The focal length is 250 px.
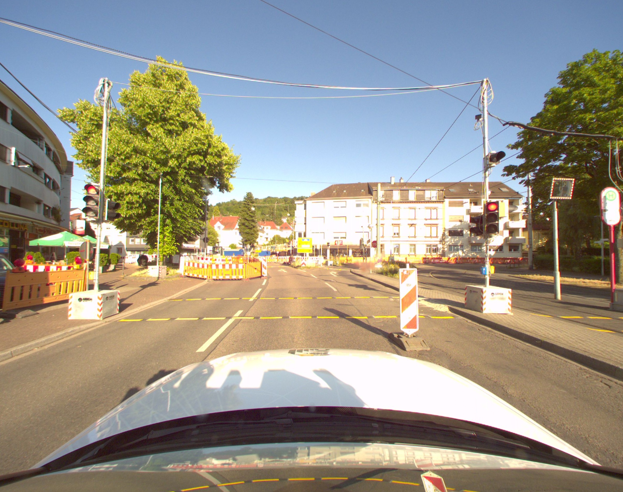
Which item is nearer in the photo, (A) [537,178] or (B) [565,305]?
(B) [565,305]

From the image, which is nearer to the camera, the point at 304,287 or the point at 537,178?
the point at 304,287

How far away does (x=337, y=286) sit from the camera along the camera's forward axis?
39.4 feet

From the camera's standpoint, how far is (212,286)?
12498 mm

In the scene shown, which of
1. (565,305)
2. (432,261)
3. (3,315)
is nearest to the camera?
(3,315)

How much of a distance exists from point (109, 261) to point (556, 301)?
27.8 m

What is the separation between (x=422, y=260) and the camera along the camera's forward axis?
41.3m

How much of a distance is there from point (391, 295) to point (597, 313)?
5.47 meters

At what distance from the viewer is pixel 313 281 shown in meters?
14.6

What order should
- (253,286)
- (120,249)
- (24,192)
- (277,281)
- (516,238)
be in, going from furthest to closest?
1. (120,249)
2. (516,238)
3. (24,192)
4. (277,281)
5. (253,286)

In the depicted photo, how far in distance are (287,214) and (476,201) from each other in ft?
117

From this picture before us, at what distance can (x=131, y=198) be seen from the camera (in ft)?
45.7

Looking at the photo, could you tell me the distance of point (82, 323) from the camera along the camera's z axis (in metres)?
5.53

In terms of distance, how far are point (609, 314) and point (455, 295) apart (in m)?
3.61

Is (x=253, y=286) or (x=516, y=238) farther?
(x=516, y=238)

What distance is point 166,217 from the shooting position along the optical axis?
1665cm

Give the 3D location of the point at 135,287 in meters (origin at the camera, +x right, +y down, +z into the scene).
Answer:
(-8.31, 1.91, 11.67)

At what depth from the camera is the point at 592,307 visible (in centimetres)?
801

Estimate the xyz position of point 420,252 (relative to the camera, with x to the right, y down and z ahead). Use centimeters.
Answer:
(2001, 123, 4748)

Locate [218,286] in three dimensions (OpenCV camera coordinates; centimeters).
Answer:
(-465, 200, 1246)

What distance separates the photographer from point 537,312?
23.0 feet

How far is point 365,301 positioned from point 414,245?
43181 mm

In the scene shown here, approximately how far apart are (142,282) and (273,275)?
836 cm
